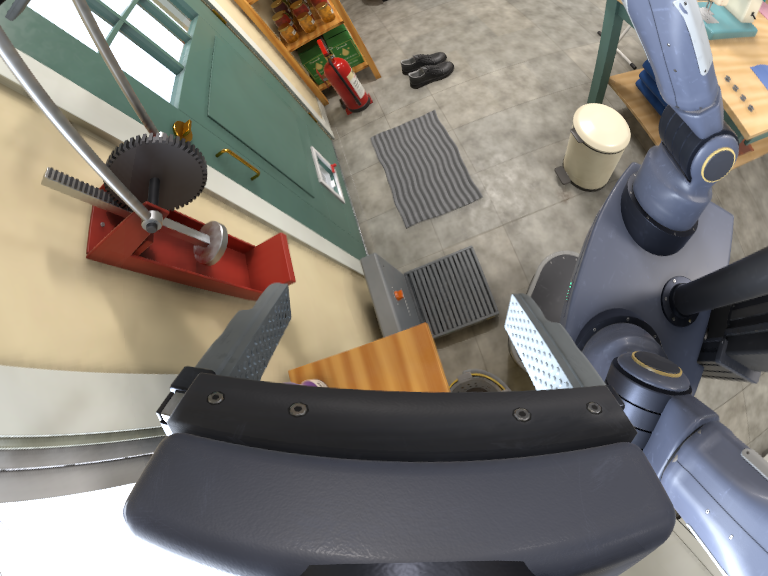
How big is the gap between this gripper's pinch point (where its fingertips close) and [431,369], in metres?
0.415

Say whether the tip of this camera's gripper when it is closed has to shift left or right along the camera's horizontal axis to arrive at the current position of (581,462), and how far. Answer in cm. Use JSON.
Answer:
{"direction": "right", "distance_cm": 3.2}

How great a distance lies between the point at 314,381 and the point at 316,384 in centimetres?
1.2

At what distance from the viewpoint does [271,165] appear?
971 millimetres

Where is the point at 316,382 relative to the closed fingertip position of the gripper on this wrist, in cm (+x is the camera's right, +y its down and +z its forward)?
(-13.3, 16.6, 42.7)

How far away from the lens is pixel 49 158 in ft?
0.881

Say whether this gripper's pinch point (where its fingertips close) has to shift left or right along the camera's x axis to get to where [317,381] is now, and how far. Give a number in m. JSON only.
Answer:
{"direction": "left", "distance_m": 0.133}

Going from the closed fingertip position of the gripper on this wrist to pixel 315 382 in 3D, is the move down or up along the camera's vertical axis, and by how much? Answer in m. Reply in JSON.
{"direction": "down", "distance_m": 0.165}

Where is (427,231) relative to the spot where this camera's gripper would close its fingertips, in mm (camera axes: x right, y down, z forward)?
(199, -278, 1393)

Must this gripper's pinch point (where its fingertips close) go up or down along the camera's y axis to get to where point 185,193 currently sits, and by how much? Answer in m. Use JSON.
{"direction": "up", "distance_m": 0.131}

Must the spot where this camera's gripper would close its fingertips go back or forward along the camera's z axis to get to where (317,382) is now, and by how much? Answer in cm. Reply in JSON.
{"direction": "forward", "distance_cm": 43.0}

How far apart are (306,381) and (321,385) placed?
0.029m

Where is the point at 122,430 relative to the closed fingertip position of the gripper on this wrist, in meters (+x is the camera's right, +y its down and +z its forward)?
(-0.313, 0.157, 0.115)

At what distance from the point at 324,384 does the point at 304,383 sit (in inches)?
1.89

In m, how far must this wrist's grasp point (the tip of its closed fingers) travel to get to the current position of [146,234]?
0.353

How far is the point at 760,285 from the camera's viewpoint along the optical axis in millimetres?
195

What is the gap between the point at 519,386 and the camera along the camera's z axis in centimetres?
129.1

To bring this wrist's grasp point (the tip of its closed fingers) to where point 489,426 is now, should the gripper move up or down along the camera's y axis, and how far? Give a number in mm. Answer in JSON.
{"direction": "down", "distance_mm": 21}

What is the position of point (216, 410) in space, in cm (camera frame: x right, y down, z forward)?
(-3.8, 2.8, 6.5)

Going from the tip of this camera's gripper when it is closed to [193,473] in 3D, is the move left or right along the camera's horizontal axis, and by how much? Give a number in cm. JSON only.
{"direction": "left", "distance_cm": 4.4}
